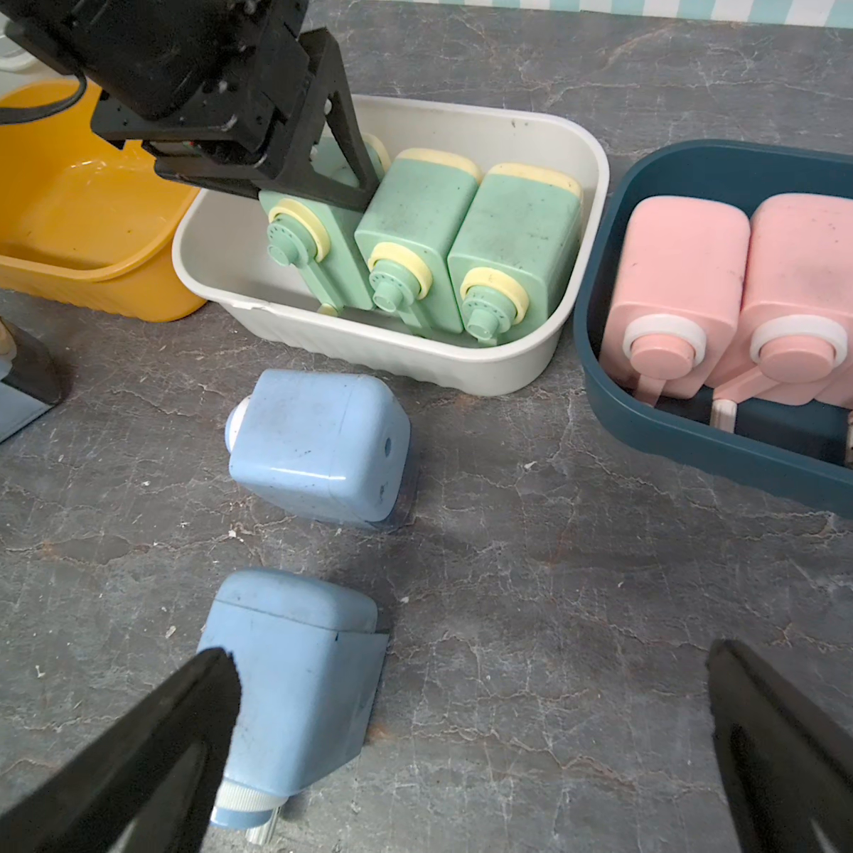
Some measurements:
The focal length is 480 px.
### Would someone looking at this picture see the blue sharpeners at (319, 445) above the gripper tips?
yes

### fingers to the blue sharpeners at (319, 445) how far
roughly 13.1cm

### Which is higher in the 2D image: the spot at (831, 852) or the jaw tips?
the jaw tips

